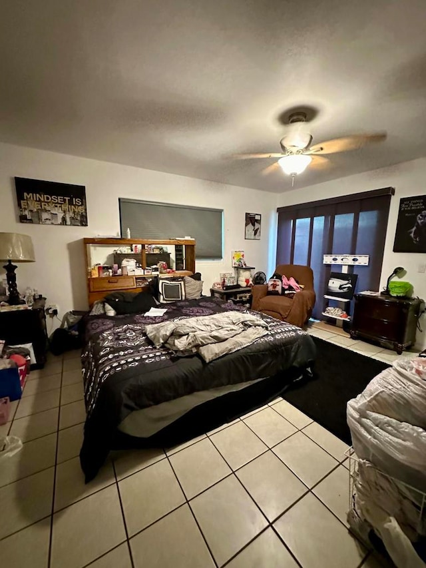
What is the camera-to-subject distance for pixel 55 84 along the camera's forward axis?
1.62 m

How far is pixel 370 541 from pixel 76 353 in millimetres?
3039

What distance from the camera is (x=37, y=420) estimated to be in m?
1.74

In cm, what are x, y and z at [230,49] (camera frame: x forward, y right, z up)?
(135, 10, 139)

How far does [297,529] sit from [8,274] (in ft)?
10.4

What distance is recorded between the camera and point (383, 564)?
0.98 metres

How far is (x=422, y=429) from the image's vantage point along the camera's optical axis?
3.03 ft

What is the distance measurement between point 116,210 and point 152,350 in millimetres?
2363

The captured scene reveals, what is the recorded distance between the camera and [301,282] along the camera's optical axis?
3.95m

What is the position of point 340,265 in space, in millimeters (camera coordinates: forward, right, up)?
(3852, 2163, 316)

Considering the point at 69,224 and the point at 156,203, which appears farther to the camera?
the point at 156,203

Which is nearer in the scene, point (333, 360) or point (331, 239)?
point (333, 360)

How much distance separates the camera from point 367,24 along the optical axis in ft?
3.89

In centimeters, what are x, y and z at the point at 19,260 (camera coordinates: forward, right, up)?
(239, -204, 25)

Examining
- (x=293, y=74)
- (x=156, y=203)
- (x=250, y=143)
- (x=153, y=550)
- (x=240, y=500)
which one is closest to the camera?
(x=153, y=550)

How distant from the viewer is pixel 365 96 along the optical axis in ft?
5.64

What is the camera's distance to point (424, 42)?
50.2 inches

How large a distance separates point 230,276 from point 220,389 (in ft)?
9.41

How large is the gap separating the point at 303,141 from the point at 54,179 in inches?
114

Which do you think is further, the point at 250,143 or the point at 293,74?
the point at 250,143

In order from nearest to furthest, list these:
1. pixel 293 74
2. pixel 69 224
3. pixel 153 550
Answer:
pixel 153 550 < pixel 293 74 < pixel 69 224

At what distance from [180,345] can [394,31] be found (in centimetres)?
221

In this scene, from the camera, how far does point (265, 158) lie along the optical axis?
9.53 ft
